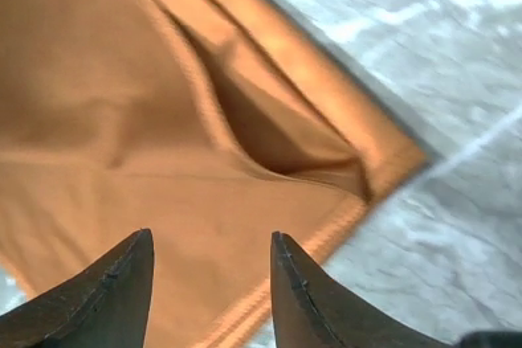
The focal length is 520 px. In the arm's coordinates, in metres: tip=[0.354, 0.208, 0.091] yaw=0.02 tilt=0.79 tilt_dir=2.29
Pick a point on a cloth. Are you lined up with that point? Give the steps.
Cloth: pixel (113, 87)
Spot straight below the gripper: (301, 191)
Gap right in the image: about -0.106 m
Gap up in the image: about 0.031 m
Image right, in the arm's axes = (cos(yaw), sin(yaw)) = (cos(0.02), sin(0.02)) = (1.000, 0.020)
Image up, in the arm's axes = (-sin(yaw), cos(yaw)) = (-0.020, 1.000)
Move = gap right * image right + gap up * image up = -0.106 * (1.000, 0.020) + 0.031 * (-0.020, 1.000) = (-0.107, 0.029) m
Target = tip + move = (0.354, 0.208) + (-0.107, 0.029) = (0.247, 0.237) m
Distance to move = sqrt((-0.107)^2 + 0.029^2) = 0.111 m
Lined up (within 0.02 m)? 0.111 >= 0.02, so no
